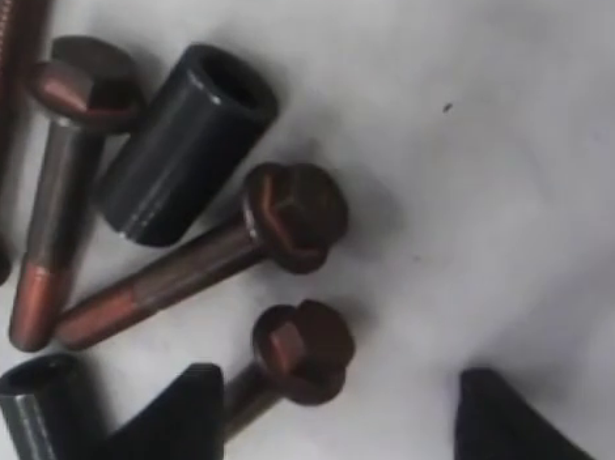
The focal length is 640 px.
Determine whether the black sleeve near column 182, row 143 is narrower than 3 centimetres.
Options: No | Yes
Yes

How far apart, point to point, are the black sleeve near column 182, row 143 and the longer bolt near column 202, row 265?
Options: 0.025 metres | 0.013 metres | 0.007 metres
0.025 metres

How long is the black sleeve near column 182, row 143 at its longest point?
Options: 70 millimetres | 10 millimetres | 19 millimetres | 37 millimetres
37 millimetres

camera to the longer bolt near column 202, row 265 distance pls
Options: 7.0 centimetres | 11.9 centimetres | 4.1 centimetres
11.9 centimetres

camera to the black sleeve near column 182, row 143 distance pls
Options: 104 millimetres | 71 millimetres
104 millimetres

